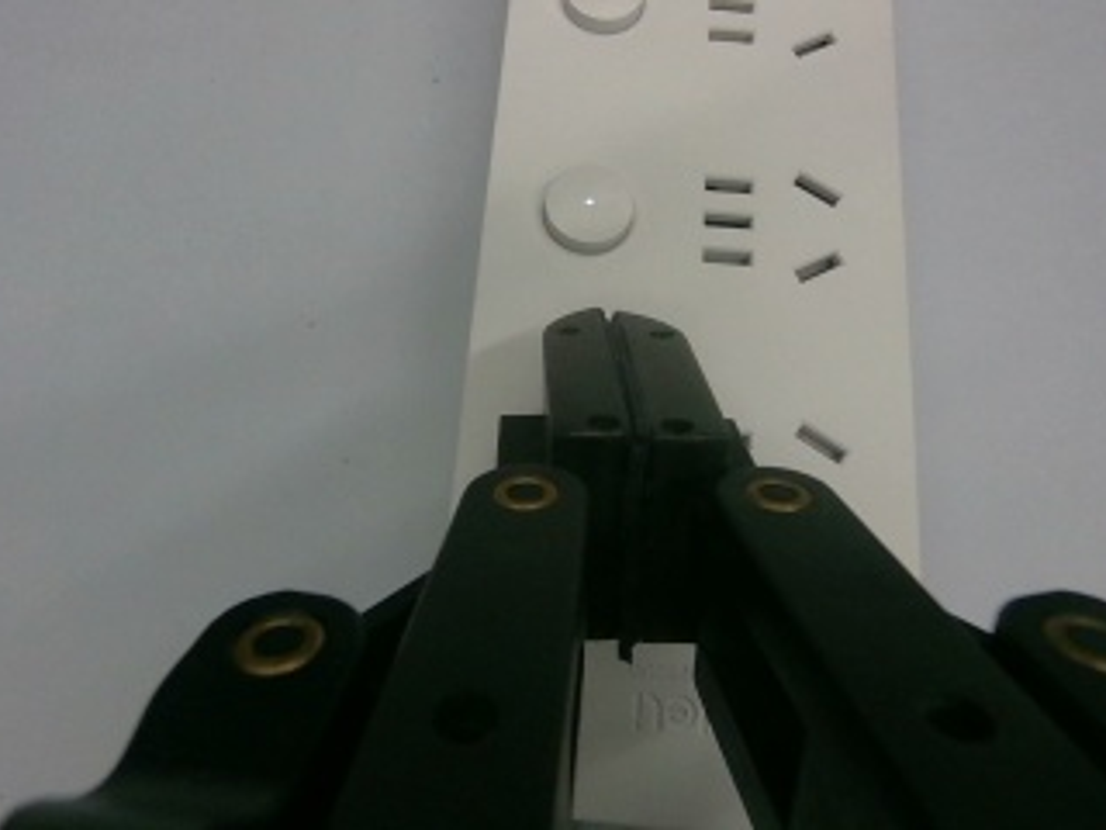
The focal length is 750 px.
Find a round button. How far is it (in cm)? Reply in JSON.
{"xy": [589, 205], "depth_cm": 12.2}
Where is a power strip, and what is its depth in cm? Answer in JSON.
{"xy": [696, 195], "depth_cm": 12.4}
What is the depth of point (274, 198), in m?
0.155
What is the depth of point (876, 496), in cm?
10.4
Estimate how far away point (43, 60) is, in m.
0.165
